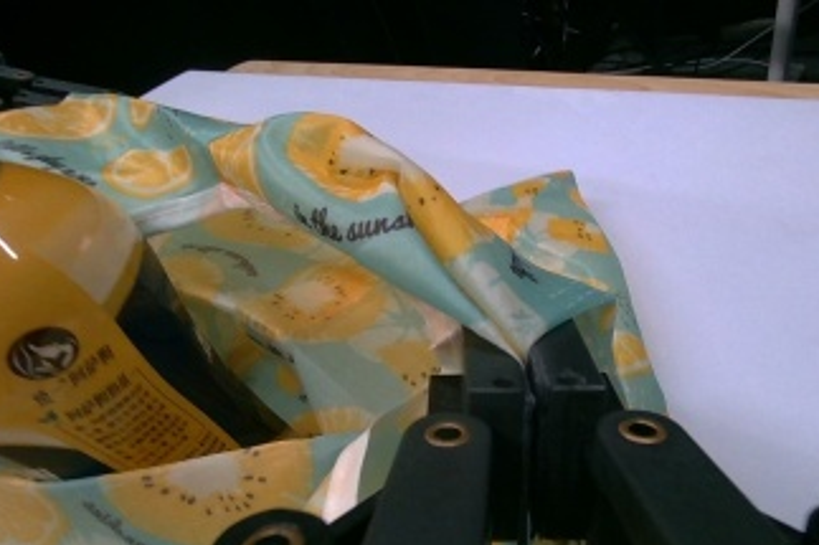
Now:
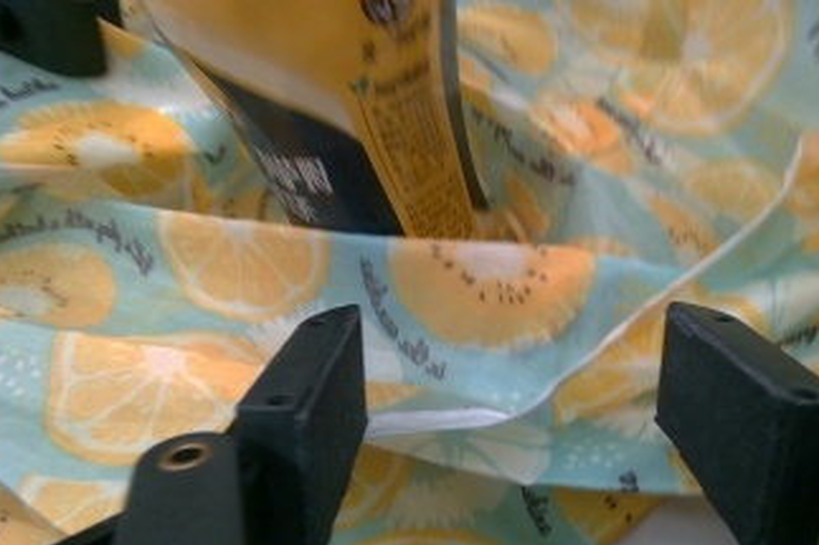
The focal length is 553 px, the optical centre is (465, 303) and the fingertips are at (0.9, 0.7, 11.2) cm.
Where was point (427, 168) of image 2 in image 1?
[165, 446]
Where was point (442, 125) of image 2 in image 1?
[172, 408]
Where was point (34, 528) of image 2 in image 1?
out of view
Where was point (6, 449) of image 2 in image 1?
out of view
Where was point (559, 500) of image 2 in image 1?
out of view
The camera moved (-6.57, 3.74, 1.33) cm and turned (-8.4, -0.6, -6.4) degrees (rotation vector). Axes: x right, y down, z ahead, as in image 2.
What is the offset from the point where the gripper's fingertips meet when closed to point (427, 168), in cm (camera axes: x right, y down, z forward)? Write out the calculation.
In image 1: (165, 446)
Lens distortion: small
Corrected for the turn = (165, 446) rotated by (8.4, 0.6, 6.4) degrees = (170, 329)
Parallax in x = 170 - 427 = -257 px
Pixels from centre = 170 - 465 = -295 px
Depth = (focal length · move right - pixels from centre · move ahead) / parallax = (553 · (-6.57) - (-295) · 1.33) / (-257) = (-3633.21 - (-392.35)) / (-257) = -3240.86 / (-257) = 12.6 cm
Right of the camera = (x - centre x) · depth / focal length = (427 - 465) · 12.6 / 553 = -0.9 cm
Down from the camera = (y - centre y) · depth / focal length = (168 - 303) · 12.6 / 553 = -3.1 cm
From the fingertips = (right, down, depth) - fingertips = (-0.9, -3.1, 12.6) - (0.9, 0.7, 11.2) = (-1.8, -3.8, 1.4) cm
Between the fingers? no
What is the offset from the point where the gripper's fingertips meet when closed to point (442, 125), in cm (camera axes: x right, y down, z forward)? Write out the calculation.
In image 1: (172, 408)
Lens distortion: small
Corrected for the turn = (172, 408) rotated by (8.4, 0.6, 6.4) degrees = (178, 293)
Parallax in x = 178 - 442 = -264 px
Pixels from centre = 178 - 465 = -287 px
Depth = (focal length · move right - pixels from centre · move ahead) / parallax = (553 · (-6.57) - (-287) · 1.33) / (-264) = (-3633.21 - (-381.71)) / (-264) = -3251.5 / (-264) = 12.3 cm
Right of the camera = (x - centre x) · depth / focal length = (442 - 465) · 12.3 / 553 = -0.5 cm
Down from the camera = (y - centre y) · depth / focal length = (125 - 303) · 12.3 / 553 = -4.0 cm
From the fingertips = (right, down, depth) - fingertips = (-0.5, -4.0, 12.3) - (0.9, 0.7, 11.2) = (-1.4, -4.7, 1.1) cm
Between the fingers? no
